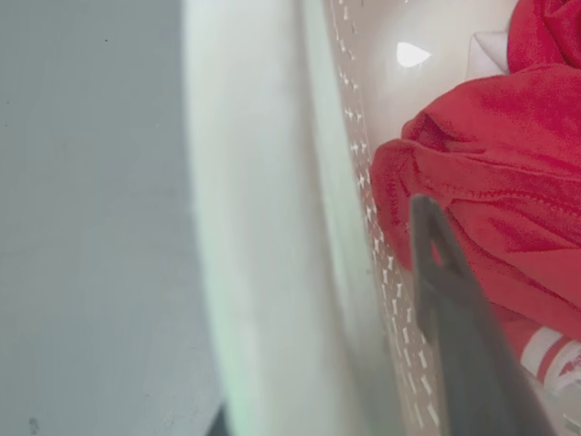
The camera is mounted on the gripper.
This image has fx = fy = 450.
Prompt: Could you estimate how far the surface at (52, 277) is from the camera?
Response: The depth is 47 centimeters.

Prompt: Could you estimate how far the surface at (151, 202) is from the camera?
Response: The depth is 46 centimeters.

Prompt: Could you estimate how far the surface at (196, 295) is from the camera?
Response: The depth is 45 centimeters.

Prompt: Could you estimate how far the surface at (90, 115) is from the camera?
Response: The depth is 47 centimeters.

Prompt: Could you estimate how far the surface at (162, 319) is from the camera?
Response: The depth is 45 centimeters.

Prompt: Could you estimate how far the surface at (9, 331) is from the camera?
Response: The depth is 47 centimeters.

